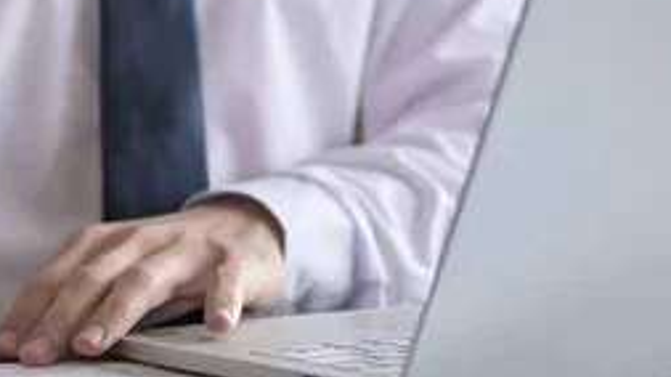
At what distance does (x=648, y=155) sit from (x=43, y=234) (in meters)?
0.67

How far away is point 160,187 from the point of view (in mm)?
1387

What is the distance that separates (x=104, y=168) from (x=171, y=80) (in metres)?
0.07

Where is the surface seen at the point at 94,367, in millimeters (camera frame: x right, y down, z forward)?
(-118, 88, 1054)

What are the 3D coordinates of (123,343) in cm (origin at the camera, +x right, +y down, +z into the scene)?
(-11, 8, 110)

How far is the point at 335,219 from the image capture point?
4.46ft

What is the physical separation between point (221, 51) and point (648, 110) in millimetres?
673

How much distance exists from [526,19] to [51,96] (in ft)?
2.31

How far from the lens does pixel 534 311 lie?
0.89 metres

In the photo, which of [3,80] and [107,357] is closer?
[107,357]

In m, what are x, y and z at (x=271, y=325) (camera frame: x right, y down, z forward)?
(-0.03, 0.07, 1.13)

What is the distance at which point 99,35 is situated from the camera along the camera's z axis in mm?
1438

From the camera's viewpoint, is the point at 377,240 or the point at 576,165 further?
the point at 377,240

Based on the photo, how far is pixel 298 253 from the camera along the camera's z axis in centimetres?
131

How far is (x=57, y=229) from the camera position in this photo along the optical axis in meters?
1.47

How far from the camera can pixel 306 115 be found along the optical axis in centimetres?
155

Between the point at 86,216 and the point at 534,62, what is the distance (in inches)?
27.9

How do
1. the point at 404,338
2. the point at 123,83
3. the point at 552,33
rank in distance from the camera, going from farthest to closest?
the point at 123,83
the point at 404,338
the point at 552,33

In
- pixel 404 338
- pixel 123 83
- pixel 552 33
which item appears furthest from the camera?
pixel 123 83

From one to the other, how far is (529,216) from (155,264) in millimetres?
334

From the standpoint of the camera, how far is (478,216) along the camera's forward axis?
2.76 ft

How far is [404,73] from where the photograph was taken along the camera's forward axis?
1597 mm

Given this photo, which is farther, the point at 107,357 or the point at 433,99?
the point at 433,99
